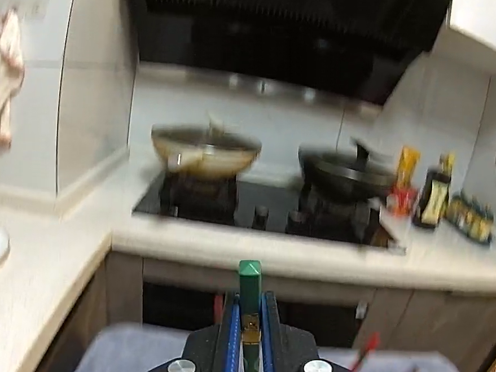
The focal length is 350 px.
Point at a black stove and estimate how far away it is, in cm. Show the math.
Position in the image: (231, 202)
Endpoints: (148, 188), (379, 221)
Apparent size = √((379 − 148)² + (221 − 188)²) = 233 px
Real size ≈ 71.0 cm
Distance = focal length × real size / apparent size = 350 × 71.0 / 233 = 106.7 cm
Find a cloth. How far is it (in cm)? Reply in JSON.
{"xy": [2, 61], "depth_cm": 55.4}
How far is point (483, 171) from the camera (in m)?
1.234
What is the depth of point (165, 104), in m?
1.211
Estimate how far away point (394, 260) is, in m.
0.864
